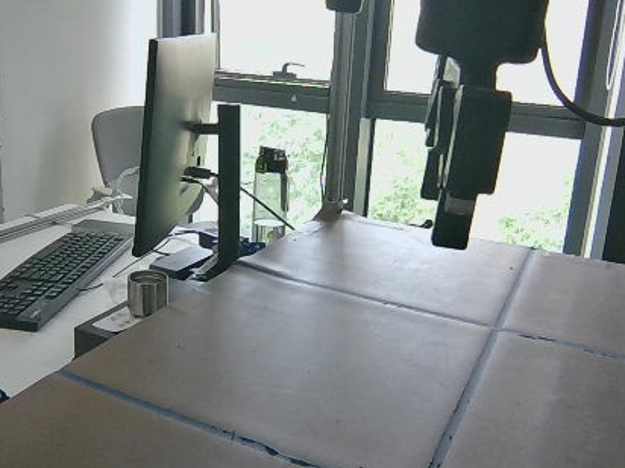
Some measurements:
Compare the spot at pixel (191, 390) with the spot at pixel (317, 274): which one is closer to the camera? The spot at pixel (191, 390)
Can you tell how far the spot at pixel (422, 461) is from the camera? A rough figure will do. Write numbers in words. Six hundred sixty-two millimetres
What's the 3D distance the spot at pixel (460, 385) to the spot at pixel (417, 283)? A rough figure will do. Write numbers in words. Three hundred nine millimetres
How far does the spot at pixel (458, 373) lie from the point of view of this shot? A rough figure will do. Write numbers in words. Eight hundred thirty-five millimetres
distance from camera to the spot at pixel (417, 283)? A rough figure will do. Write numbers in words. One thousand one hundred three millimetres
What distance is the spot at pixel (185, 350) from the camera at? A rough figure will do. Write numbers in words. Eight hundred twenty-seven millimetres
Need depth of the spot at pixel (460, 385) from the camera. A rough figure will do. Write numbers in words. Eight hundred eight millimetres
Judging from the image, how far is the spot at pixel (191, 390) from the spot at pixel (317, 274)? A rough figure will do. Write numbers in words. Four hundred millimetres
